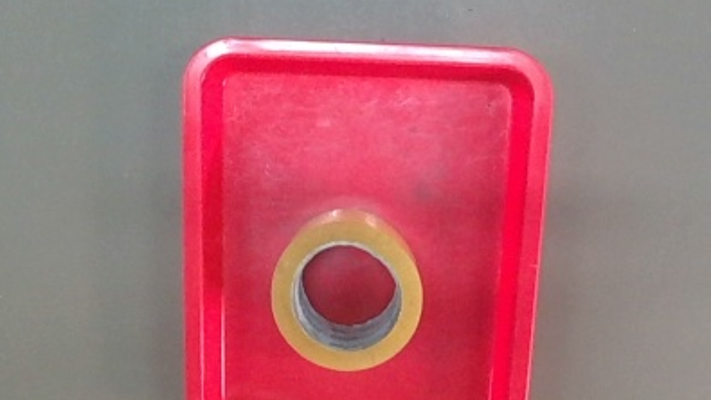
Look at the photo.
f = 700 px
The camera is separated from the tape near <332, 345> by 51.5 cm.
The real width of the tape near <332, 345> is roughly 10.8 cm.
The range from the camera to the red tray near <395, 154> is 53.3 cm.
